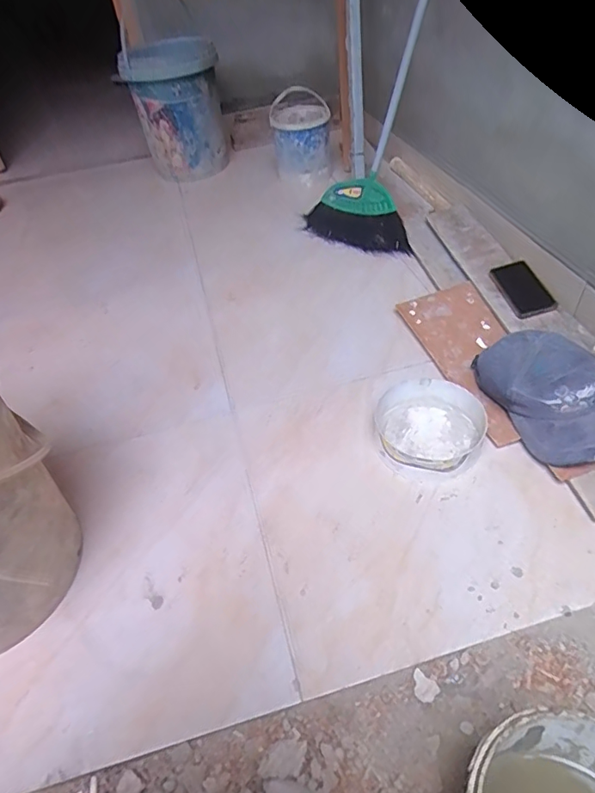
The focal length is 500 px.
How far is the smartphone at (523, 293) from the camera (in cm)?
99.9
